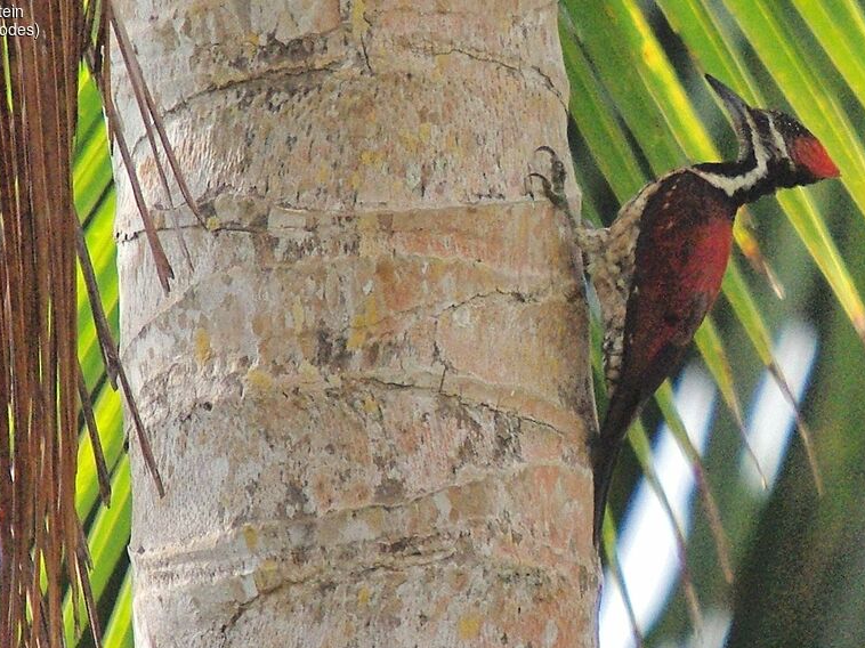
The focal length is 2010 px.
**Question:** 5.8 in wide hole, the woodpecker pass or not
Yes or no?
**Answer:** Yes.

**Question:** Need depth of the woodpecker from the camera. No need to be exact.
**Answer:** 42 in.

